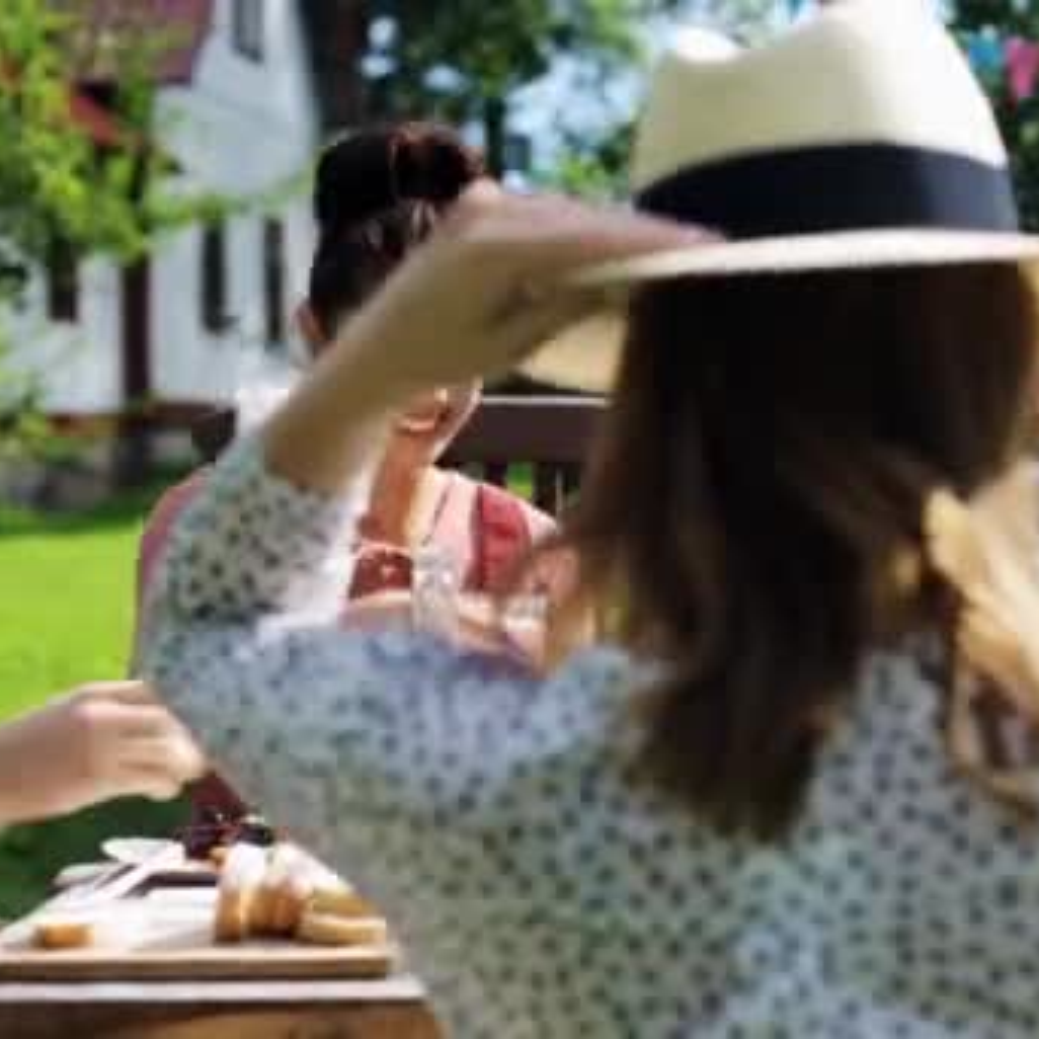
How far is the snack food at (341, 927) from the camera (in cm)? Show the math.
Edges: (296, 926), (387, 931)
Physical size ≈ 6.1 cm
Size in pixels = √((387 − 296)² + (931 − 926)²) = 91 px
Focal length ≈ 3240 px
Distance = focal length × physical size ÷ size in pixels = 3240 × 6.1 ÷ 91 = 217.2 cm
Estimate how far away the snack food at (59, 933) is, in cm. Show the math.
Edges: (31, 936), (94, 932)
Physical size ≈ 4.3 cm
Size in pixels = √((94 − 31)² + (936 − 932)²) = 63 px
Distance = focal length × physical size ÷ size in pixels = 3240 × 4.3 ÷ 63 = 221.1 cm
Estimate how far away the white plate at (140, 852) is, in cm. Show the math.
Edges: (99, 845), (180, 845)
Physical size ≈ 6.7 cm
Size in pixels = 180 − 99 = 81 px
Distance = focal length × physical size ÷ size in pixels = 3240 × 6.7 ÷ 81 = 268.0 cm
